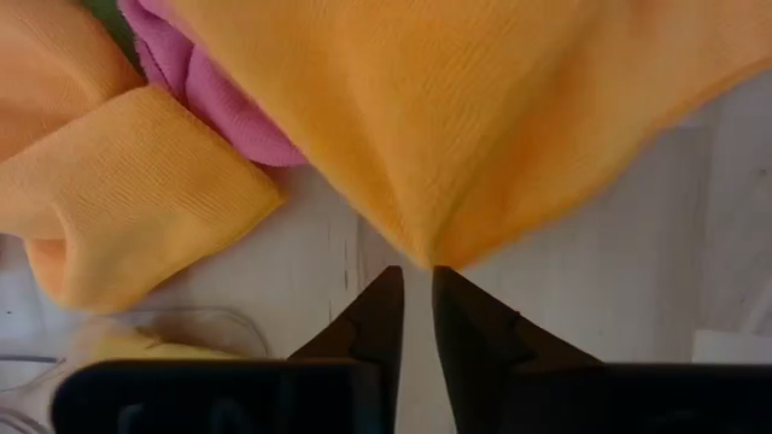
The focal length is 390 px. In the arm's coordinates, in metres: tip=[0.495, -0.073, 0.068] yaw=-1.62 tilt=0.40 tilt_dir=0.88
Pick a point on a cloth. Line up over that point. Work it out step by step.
Cloth: pixel (177, 65)
Going straight down, the gripper lands at: (462, 245)
Gap right in the picture ≈ -0.114 m
Gap up in the picture ≈ 0.078 m
Picture right, in the arm's axes = (cos(yaw), sin(yaw)) = (cos(-1.62), sin(-1.62)) = (-0.049, -0.999)
Picture up, in the arm's axes = (-sin(yaw), cos(yaw)) = (0.999, -0.049)
Move = gap right × picture right + gap up × picture up = -0.114 × (-0.049, -0.999) + 0.078 × (0.999, -0.049) = (0.084, 0.110) m
New position = tip + move = (0.495, -0.073) + (0.084, 0.110) = (0.579, 0.037) m
Distance to move = √(0.084² + 0.110²) = 0.138 m
Lined up before moving (within 0.02 m)? 0.138 ≥ 0.02, so no
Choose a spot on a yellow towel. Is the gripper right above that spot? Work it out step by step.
Yellow towel: pixel (133, 193)
Going straight down, the gripper lands at: (462, 245)
Gap right in the picture ≈ -0.137 m
Gap up in the picture ≈ 0.024 m
Picture right, in the arm's axes = (cos(yaw), sin(yaw)) = (cos(-1.62), sin(-1.62)) = (-0.049, -0.999)
Picture up, in the arm's axes = (-sin(yaw), cos(yaw)) = (0.999, -0.049)
Move = gap right × picture right + gap up × picture up = -0.137 × (-0.049, -0.999) + 0.024 × (0.999, -0.049) = (0.031, 0.136) m
New position = tip + move = (0.495, -0.073) + (0.031, 0.136) = (0.526, 0.063) m
Distance to move = √(0.031² + 0.136²) = 0.139 m
Lined up (within 0.02 m)? 0.139 ≥ 0.02, so no
